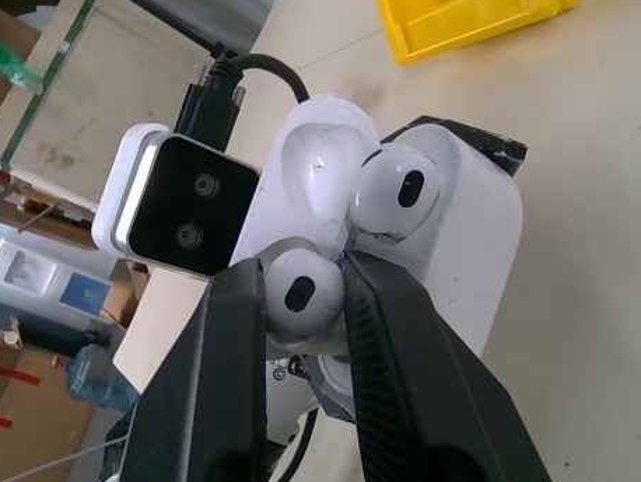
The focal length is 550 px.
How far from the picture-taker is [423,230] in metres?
0.106

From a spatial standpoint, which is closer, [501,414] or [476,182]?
[501,414]

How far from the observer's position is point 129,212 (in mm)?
175

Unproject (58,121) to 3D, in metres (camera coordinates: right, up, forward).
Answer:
(-0.495, 0.226, 1.000)

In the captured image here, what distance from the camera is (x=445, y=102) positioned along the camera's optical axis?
14.65 inches

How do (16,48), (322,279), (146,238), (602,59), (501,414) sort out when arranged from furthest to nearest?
(16,48), (602,59), (146,238), (322,279), (501,414)

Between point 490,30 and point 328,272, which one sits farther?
point 490,30

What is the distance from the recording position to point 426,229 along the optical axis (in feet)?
0.347

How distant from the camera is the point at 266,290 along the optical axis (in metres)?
0.098

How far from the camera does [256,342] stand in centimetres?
7.1

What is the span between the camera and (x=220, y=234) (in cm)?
18.8

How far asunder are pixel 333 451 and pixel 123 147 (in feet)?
0.720

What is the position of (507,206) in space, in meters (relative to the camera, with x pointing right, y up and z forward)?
(0.036, 0.007, 0.109)

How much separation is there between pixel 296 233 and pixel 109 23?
1.097m

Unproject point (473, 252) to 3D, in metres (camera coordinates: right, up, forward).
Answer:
(0.029, -0.002, 0.107)

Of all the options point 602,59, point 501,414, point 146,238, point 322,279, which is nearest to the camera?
point 501,414

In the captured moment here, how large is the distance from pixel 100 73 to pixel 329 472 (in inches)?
37.55

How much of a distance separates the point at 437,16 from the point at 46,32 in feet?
2.933

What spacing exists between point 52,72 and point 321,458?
942 mm

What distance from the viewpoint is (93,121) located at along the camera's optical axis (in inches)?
40.72

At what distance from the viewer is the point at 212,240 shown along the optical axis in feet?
0.614

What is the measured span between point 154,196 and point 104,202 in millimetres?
22

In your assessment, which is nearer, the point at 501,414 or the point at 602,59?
the point at 501,414
